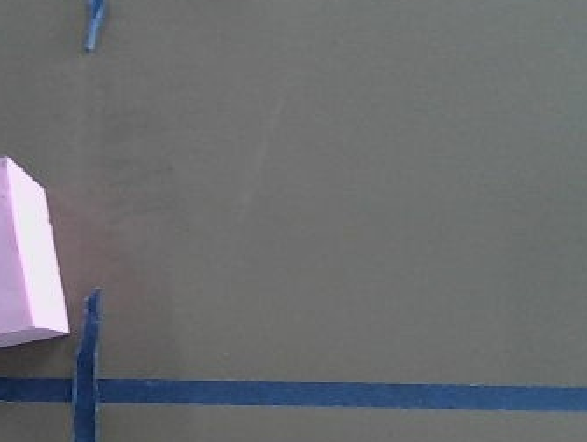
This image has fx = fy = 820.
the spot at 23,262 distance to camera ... 0.27 meters.
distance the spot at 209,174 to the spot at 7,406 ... 0.13 meters.
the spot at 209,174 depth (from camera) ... 0.35 meters.
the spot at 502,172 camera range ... 0.36 meters.
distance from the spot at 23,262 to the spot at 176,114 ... 0.11 meters.
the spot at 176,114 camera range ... 0.35 meters.
